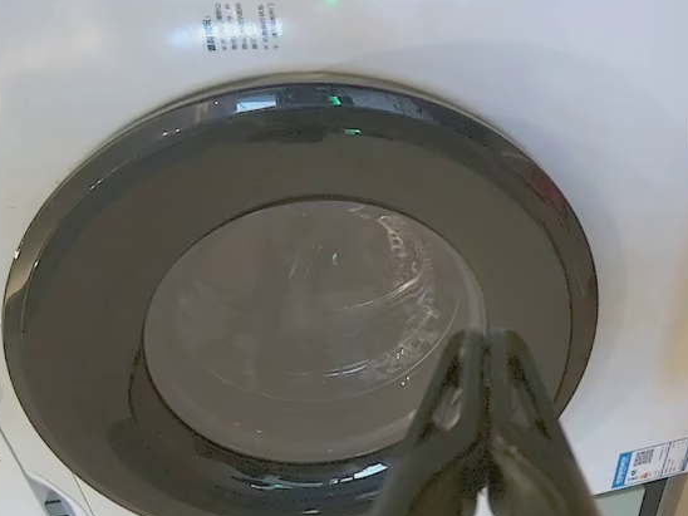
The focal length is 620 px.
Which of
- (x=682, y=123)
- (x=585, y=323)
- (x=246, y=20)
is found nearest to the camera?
(x=246, y=20)

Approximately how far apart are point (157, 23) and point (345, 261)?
237 millimetres

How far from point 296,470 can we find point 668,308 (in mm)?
421

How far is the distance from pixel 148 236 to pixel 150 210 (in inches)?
1.05

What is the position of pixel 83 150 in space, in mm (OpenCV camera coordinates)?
(-181, -77, 483)

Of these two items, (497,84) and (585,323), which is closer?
(497,84)

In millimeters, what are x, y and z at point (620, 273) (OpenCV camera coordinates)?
(267, 15, 567)

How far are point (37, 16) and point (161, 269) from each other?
0.631ft

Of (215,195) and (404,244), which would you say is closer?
(215,195)

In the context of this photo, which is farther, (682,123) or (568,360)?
(568,360)

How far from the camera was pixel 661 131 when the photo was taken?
498 millimetres

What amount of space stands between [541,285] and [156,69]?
0.344 meters

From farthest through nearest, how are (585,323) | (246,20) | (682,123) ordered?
(585,323), (682,123), (246,20)

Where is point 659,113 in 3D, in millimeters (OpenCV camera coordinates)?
(268, -125, 490)

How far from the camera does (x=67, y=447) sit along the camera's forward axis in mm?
579

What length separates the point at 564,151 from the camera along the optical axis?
1.640 ft

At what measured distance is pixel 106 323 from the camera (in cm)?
54.4

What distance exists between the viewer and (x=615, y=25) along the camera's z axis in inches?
17.90

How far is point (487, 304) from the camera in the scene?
0.552 metres

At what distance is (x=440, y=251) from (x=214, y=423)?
0.280 metres

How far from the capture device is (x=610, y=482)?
2.409ft

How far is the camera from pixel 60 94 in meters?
0.469

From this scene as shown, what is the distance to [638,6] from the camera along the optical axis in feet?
1.473
